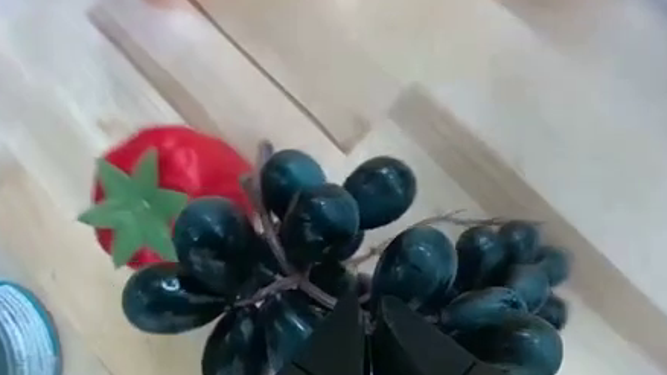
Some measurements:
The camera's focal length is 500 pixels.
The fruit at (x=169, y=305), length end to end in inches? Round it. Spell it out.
One inch.
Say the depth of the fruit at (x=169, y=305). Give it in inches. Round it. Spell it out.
Four inches.
